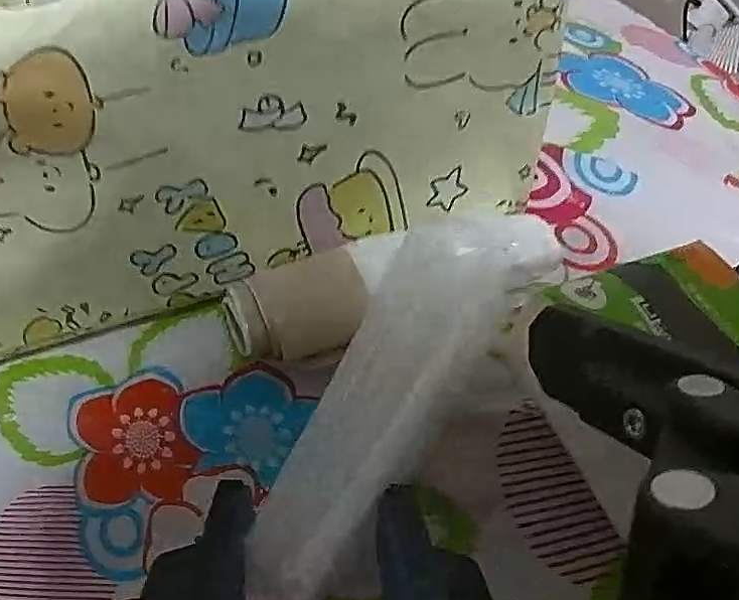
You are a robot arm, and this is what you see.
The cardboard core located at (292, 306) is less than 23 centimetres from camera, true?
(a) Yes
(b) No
(a)
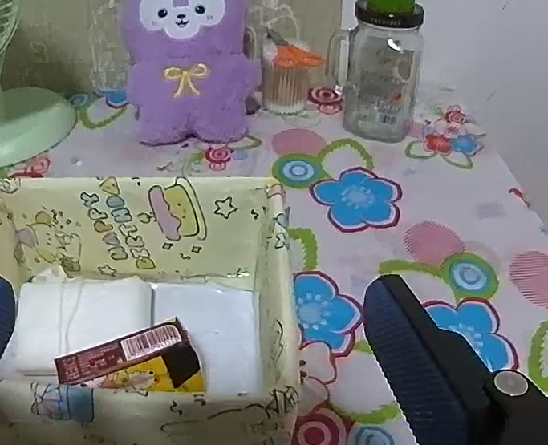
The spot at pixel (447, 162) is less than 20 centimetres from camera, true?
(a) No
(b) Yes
(a)
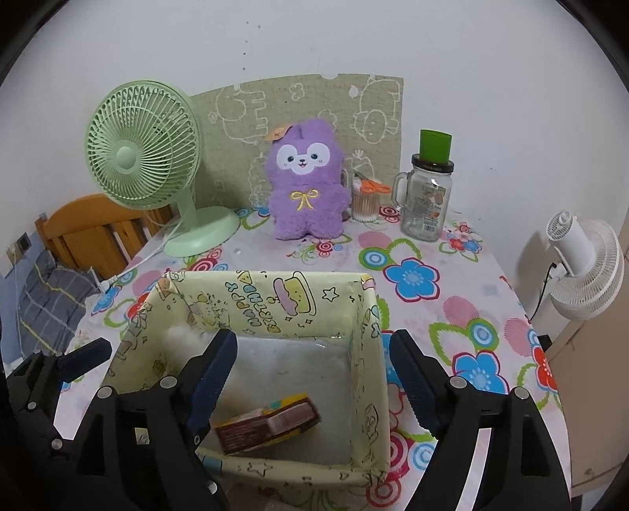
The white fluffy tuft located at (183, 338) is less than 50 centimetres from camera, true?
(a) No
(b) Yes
(b)
